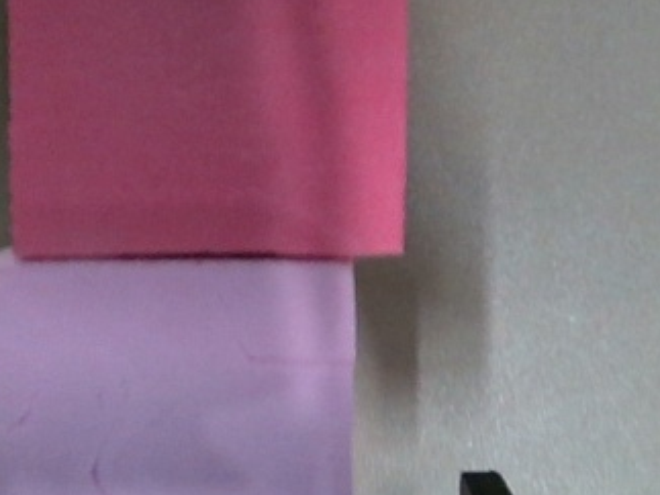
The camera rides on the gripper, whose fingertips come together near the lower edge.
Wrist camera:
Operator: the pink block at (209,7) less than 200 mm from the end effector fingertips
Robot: yes
